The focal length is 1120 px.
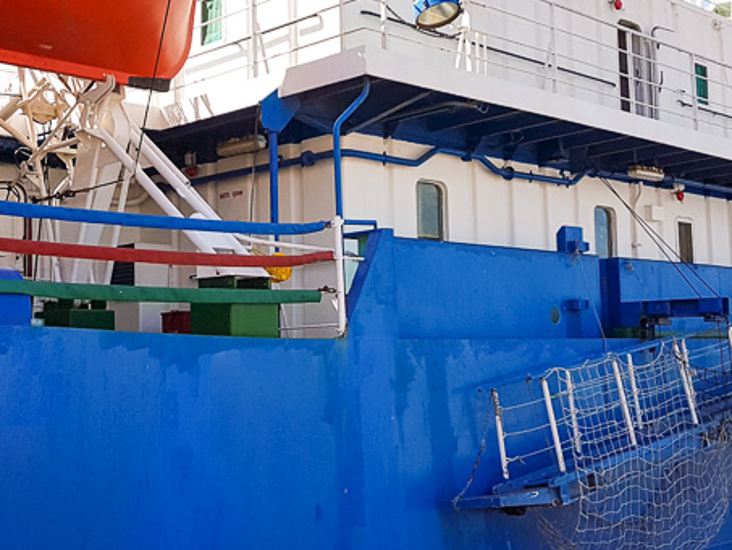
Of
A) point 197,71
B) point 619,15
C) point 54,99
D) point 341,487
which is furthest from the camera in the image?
point 619,15

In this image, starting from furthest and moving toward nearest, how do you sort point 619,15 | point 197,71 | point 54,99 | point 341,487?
point 619,15 > point 197,71 > point 54,99 > point 341,487

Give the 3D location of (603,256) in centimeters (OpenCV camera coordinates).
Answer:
(262, -21, 1247)

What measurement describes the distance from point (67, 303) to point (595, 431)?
4608 millimetres

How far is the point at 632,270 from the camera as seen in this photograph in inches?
445

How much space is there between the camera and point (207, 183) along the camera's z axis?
10917 mm

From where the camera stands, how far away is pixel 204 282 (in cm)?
808

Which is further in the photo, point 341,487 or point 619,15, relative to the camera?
point 619,15

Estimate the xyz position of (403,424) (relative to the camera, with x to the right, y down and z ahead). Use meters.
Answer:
(0.27, 1.10, 8.34)

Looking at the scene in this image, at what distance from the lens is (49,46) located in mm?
7833

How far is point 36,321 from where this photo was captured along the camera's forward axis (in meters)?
9.74

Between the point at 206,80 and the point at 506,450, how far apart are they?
15.8ft

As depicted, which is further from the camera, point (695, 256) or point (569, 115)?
point (695, 256)

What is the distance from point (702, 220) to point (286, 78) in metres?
7.02

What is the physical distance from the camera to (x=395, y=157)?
1007cm

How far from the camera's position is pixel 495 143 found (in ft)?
36.1

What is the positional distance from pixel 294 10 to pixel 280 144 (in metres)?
1.36

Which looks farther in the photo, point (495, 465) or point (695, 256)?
point (695, 256)

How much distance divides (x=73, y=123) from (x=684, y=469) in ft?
20.8

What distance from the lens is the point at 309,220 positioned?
10097 millimetres

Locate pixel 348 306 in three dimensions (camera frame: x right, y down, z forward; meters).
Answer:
(-0.13, 0.23, 8.16)

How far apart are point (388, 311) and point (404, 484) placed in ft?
4.15

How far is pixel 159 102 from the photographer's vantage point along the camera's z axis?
10.7m
